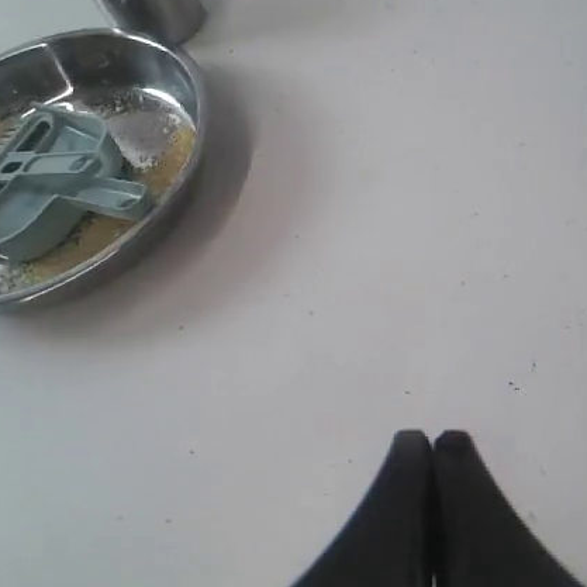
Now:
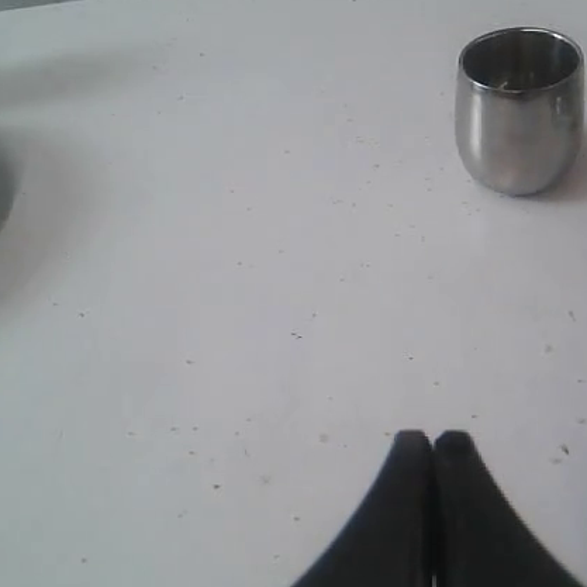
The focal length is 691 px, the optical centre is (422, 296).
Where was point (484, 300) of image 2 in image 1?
out of view
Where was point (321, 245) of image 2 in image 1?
[549, 278]
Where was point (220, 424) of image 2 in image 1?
hidden
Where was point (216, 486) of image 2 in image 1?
hidden
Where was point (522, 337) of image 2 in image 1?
out of view
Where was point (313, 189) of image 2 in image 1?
[546, 201]
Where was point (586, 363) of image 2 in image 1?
out of view
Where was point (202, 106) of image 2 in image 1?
[435, 69]
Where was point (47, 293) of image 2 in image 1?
[278, 281]
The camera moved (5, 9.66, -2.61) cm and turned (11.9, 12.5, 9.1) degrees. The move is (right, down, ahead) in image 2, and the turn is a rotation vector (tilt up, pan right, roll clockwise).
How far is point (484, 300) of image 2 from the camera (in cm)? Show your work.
Match in image 1: out of view, so can't triangulate
Depth ≈ 37.3 cm
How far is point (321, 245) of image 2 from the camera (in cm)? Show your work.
Match in image 1: (549, 278)
Lens distortion: small
Without the rotation = (549, 278) rotated by (-11.9, -12.5, -9.1) degrees = (405, 414)
Parallax in y = 414 − 245 = 169 px
Pixels from centre = 414 − 296 = 118 px
Depth = (focal length × move down − pixels from centre × move ahead) / parallax = (691 × 9.66 − 118 × (-2.61)) / 169 = (6675.06 − (-307.98)) / 169 = 6983.04 / 169 = 41.3 cm
